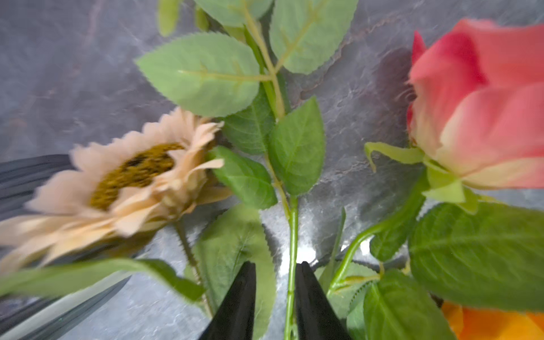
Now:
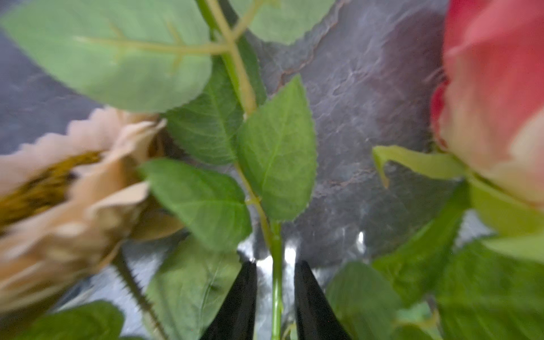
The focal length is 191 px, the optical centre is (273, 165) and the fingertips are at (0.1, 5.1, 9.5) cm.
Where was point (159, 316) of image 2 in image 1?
[200, 273]
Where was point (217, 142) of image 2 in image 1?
[254, 138]
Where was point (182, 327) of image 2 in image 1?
[216, 284]
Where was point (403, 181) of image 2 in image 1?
[389, 170]
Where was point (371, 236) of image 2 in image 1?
[366, 213]
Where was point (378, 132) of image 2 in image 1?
[370, 134]
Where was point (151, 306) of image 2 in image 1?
[196, 263]
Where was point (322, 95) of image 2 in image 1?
[329, 106]
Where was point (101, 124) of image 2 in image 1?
[168, 125]
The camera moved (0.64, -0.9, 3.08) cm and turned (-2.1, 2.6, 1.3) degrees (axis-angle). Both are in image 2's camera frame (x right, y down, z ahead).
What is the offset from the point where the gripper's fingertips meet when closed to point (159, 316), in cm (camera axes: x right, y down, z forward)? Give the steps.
In image 1: (200, 273)
Lens distortion: small
With the camera's turn undone = (200, 273) rotated by (2.1, -2.6, -1.3) degrees = (194, 267)
Disparity in y = 267 - 316 = -49 px
Pixels from centre = 267 - 165 = 102 px
Depth = (focal length * move down - pixels from centre * move ahead) / disparity = (191 * (-0.9) - 102 * 3.08) / (-49) = (-171.9 - 314.16) / (-49) = -486.06 / (-49) = 9.9 cm
Right of the camera: about -6.0 cm
Down from the camera: about 7.3 cm
Offset = (right, down, depth) - fingertips = (-6.0, 7.3, 9.9) - (0.1, 5.1, 9.5) = (-6.1, 2.2, 0.4) cm
Is that point where the fingertips would close? no
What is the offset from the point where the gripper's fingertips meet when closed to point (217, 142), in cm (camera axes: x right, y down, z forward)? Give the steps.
In image 1: (254, 138)
Lens distortion: small
With the camera's turn undone = (254, 138) rotated by (2.1, -2.6, -1.3) degrees = (244, 131)
Disparity in x = 244 - 217 = 27 px
Pixels from centre = 244 - 273 = -29 px
Depth = (focal length * move right - pixels from centre * move ahead) / disparity = (191 * 0.64 - (-29) * 3.08) / 27 = (122.24 - (-89.32)) / 27 = 211.56 / 27 = 7.8 cm
Right of the camera = (x - centre x) * depth / focal length = (217 - 273) * 7.8 / 191 = -2.3 cm
Down from the camera = (y - centre y) * depth / focal length = (142 - 165) * 7.8 / 191 = -0.9 cm
Offset = (right, down, depth) - fingertips = (-2.3, -0.9, 7.8) - (0.1, 5.1, 9.5) = (-2.4, -6.0, -1.7) cm
Is that point where the fingertips would close? no
